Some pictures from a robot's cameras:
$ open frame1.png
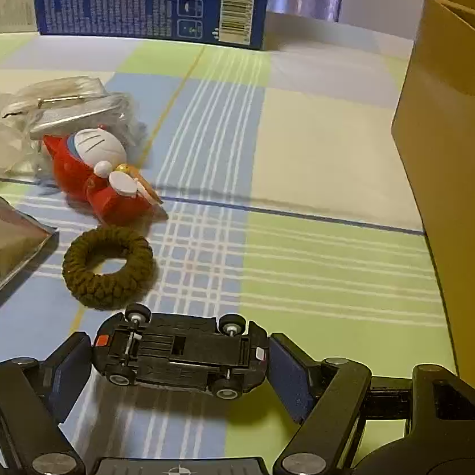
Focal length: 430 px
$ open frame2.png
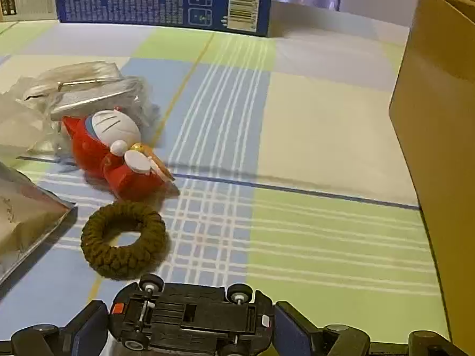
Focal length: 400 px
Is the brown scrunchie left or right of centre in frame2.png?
left
